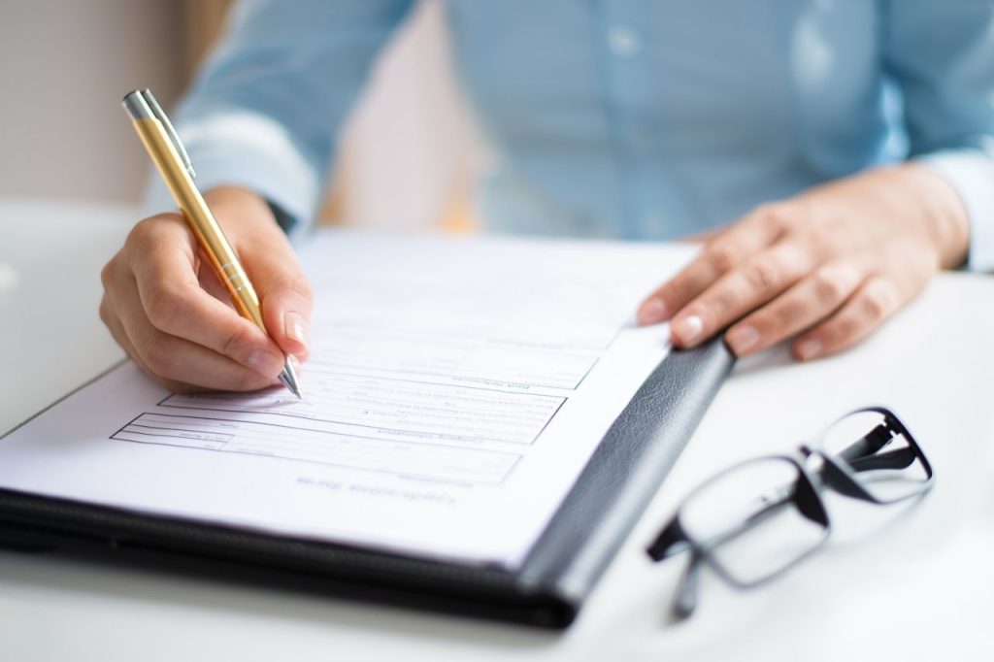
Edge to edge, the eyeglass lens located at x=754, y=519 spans 0.05 meters.
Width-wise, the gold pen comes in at 0.01 meters.
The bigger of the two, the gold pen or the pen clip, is the gold pen.
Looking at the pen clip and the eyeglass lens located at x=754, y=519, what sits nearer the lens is the eyeglass lens.
